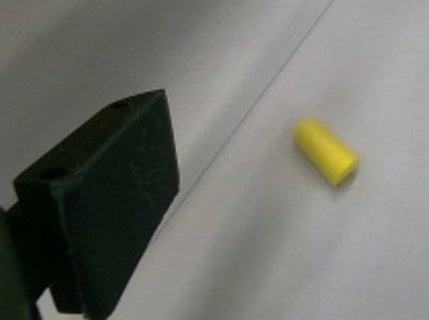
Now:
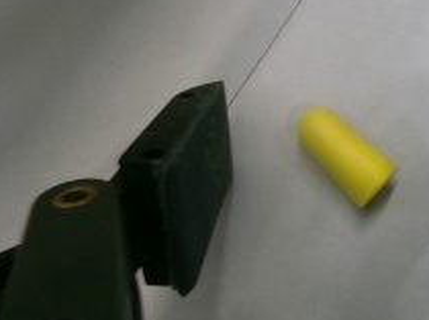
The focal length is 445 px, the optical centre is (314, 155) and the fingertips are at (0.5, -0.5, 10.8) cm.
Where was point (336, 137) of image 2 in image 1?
[318, 137]
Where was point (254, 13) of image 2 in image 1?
[264, 55]
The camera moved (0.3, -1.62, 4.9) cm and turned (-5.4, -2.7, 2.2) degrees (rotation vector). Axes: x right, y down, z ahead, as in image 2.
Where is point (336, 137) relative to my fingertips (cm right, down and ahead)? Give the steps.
Match in image 1: (318, 137)
Lens distortion: small
Corrected for the turn = (318, 137) rotated by (5.4, 2.7, -2.2) degrees = (338, 94)
Parallax in y = 94 - 137 = -43 px
Pixels from centre = 94 - 155 = -61 px
Depth = (focal length * move down - pixels from centre * move ahead) / parallax = (445 * (-1.62) - (-61) * 4.9) / (-43) = (-720.9 - (-298.9)) / (-43) = -422 / (-43) = 9.8 cm
Right of the camera = (x - centre x) * depth / focal length = (336 - 314) * 9.8 / 445 = 0.5 cm
Down from the camera = (y - centre y) * depth / focal length = (137 - 155) * 9.8 / 445 = -0.4 cm
Offset = (right, down, depth) - fingertips = (0.5, -0.4, 9.8) - (0.5, -0.5, 10.8) = (0.0, 0.1, -1.0) cm
Between the fingers? yes
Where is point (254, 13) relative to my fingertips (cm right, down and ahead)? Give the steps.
Match in image 1: (264, 55)
Lens distortion: small
Corrected for the turn = (264, 55) rotated by (5.4, 2.7, -2.2) degrees = (279, 12)
Parallax in x = 279 - 254 = 25 px
Pixels from centre = 279 - 314 = -35 px
Depth = (focal length * move right - pixels from centre * move ahead) / parallax = (445 * 0.3 - (-35) * 4.9) / 25 = (133.5 - (-171.5)) / 25 = 305 / 25 = 12.2 cm
Right of the camera = (x - centre x) * depth / focal length = (254 - 314) * 12.2 / 445 = -1.6 cm
Down from the camera = (y - centre y) * depth / focal length = (13 - 155) * 12.2 / 445 = -3.9 cm
Offset = (right, down, depth) - fingertips = (-1.6, -3.9, 12.2) - (0.5, -0.5, 10.8) = (-2.1, -3.4, 1.4) cm
Between the fingers? no
